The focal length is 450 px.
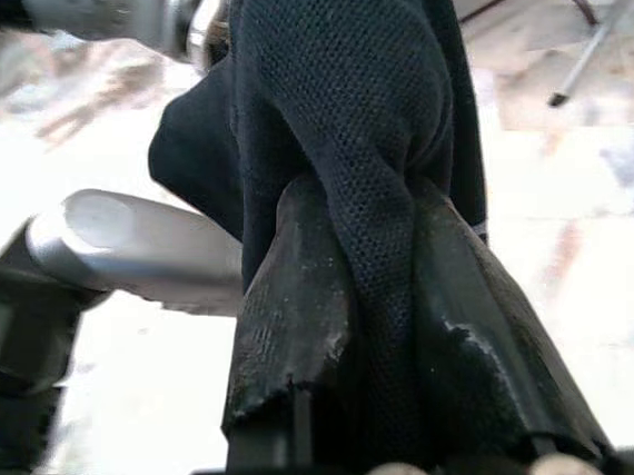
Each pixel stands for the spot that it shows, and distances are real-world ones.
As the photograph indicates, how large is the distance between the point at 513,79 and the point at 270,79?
1.218 m

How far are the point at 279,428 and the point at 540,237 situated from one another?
36.89 inches

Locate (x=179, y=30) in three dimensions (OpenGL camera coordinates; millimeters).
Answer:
(-88, 132, -281)

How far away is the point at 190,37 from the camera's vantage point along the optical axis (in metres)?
0.276

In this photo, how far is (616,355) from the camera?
0.746 m

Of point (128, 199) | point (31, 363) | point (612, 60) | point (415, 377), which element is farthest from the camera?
point (612, 60)

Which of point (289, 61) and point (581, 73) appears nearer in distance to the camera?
point (289, 61)

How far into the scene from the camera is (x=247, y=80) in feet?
0.236

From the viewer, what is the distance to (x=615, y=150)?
3.033 ft

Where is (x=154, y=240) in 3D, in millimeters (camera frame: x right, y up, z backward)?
(-122, -2, -336)

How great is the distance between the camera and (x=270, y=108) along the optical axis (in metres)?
0.071

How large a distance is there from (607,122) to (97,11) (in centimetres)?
103.4

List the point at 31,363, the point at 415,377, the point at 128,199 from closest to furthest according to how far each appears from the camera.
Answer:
1. the point at 415,377
2. the point at 31,363
3. the point at 128,199

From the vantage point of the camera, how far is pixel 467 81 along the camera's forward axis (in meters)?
0.098

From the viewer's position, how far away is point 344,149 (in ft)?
0.204

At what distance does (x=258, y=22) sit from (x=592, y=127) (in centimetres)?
110.8

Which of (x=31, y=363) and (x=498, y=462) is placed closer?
(x=498, y=462)

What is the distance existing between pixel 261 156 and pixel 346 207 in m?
0.028

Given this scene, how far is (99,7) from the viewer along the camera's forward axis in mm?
278

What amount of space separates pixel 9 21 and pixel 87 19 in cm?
4.8

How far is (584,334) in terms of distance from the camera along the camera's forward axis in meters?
0.781

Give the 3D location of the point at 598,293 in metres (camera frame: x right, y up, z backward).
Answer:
(0.509, -0.100, -0.809)

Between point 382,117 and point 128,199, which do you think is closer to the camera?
point 382,117
